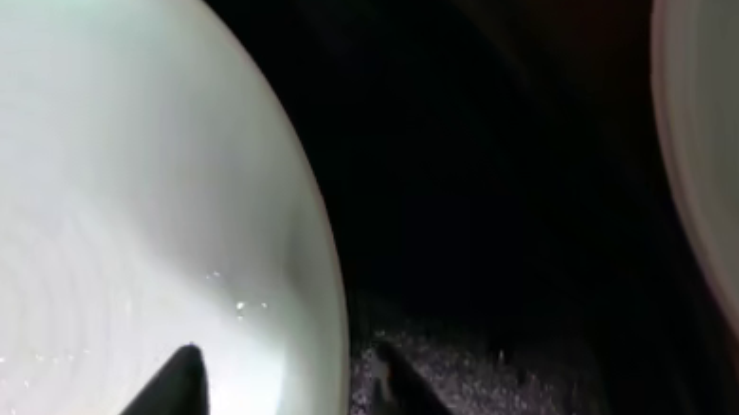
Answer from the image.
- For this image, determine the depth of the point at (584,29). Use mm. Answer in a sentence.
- The point at (584,29) sits 124 millimeters from the camera.
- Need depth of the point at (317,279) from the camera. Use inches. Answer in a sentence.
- The distance from the camera to the point at (317,279) is 5 inches.
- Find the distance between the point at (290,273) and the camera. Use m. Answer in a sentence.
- The distance between the lens and the point at (290,273) is 0.13 meters.
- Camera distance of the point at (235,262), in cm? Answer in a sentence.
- Along the camera's viewing axis, the point at (235,262) is 13 centimeters out.
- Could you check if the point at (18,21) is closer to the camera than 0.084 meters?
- No.
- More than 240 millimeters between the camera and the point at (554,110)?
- No.
